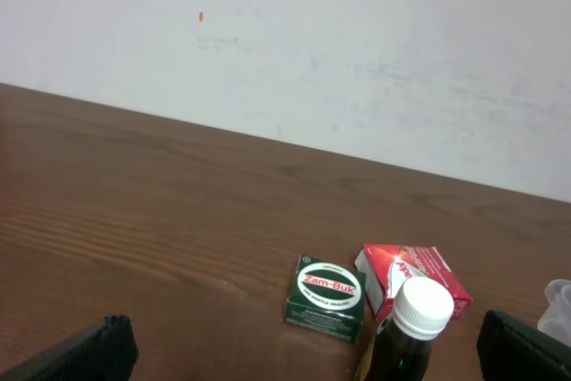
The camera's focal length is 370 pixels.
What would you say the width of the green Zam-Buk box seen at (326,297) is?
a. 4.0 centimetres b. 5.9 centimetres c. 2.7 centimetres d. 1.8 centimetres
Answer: b
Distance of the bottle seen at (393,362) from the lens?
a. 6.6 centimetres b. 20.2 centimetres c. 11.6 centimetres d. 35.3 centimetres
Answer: b
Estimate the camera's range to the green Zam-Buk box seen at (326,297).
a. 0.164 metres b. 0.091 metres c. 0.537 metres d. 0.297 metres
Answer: d
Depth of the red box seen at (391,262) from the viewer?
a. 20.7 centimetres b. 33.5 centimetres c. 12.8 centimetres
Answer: b
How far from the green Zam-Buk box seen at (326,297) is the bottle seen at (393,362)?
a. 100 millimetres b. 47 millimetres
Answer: a
